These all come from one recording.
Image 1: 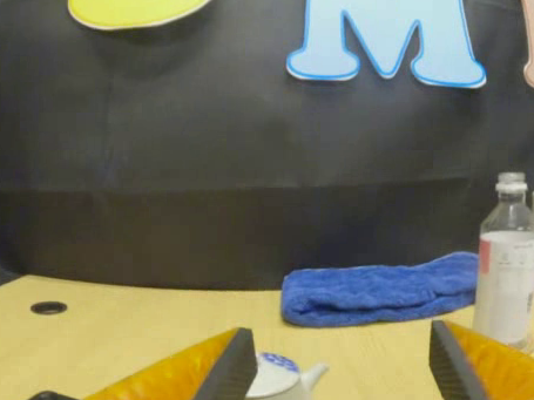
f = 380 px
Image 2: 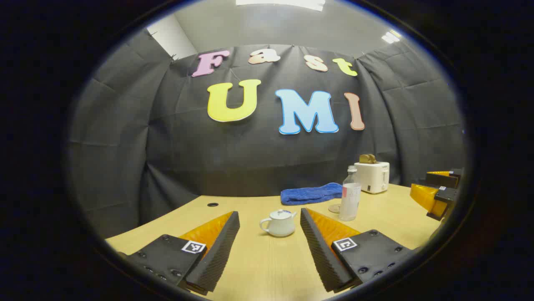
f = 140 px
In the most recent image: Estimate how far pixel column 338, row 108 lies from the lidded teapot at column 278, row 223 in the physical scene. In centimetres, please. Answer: 85.6 centimetres
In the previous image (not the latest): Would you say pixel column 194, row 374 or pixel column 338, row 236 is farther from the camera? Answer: Pixel column 338, row 236
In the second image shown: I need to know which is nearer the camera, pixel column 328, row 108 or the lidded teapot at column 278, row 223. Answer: The lidded teapot at column 278, row 223
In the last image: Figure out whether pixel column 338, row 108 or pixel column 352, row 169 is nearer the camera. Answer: Pixel column 352, row 169
